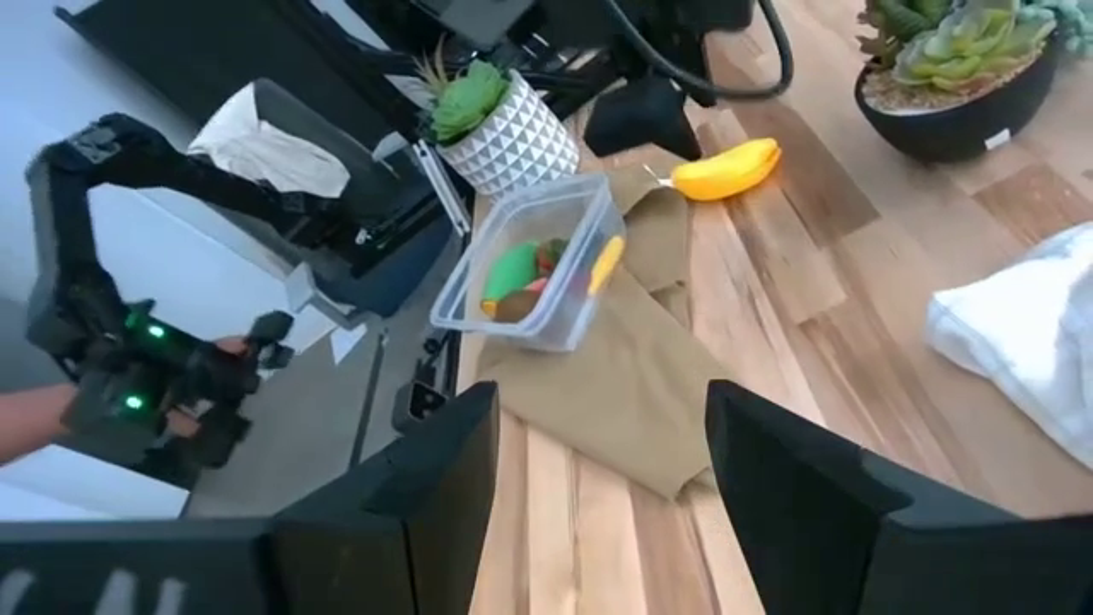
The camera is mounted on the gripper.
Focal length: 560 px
**Question:** width check, the yellow banana vs 1 cm: is it wider
True or false?
**Answer:** true

